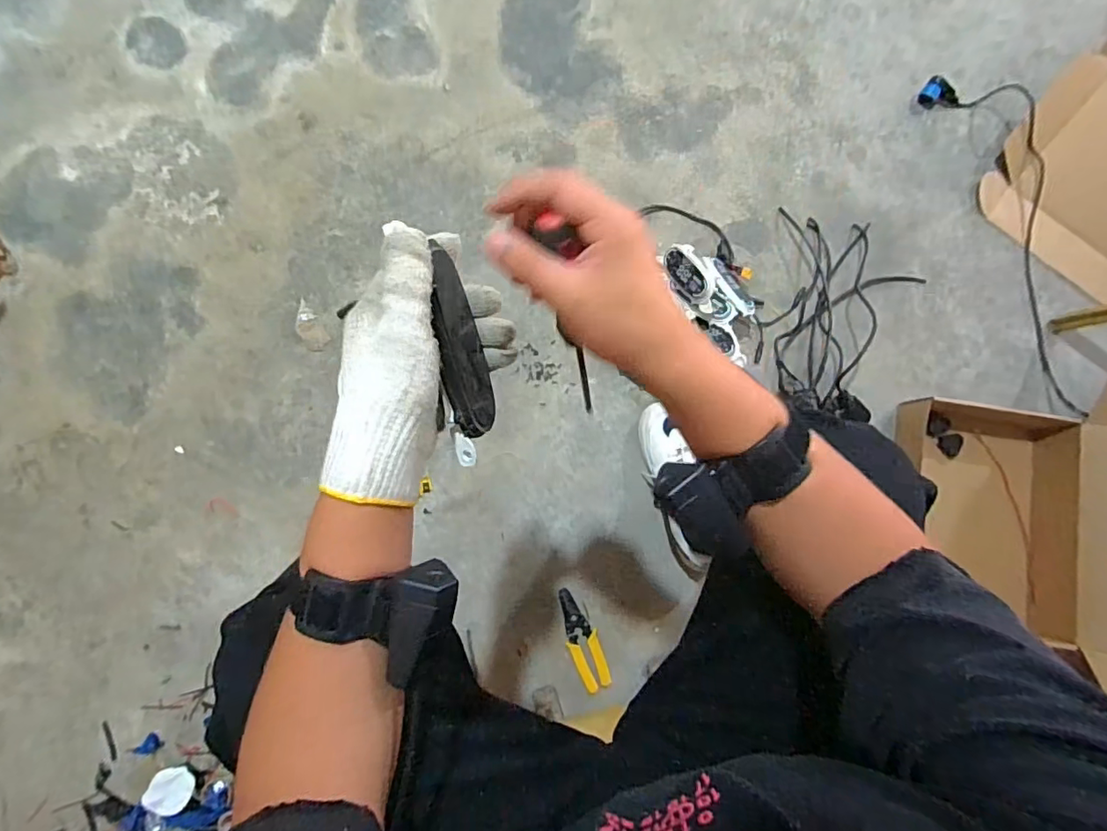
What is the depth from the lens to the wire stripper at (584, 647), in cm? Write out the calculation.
Edge pixels: (562, 588), (600, 690)
Real size across the view ≈ 17.4 cm
Size in the image = √((600 − 562)² + (690 − 588)²) = 109 px
Focal length ≈ 550 px
Distance = focal length × real size / size in the image = 550 × 17.4 / 109 = 87.8 cm
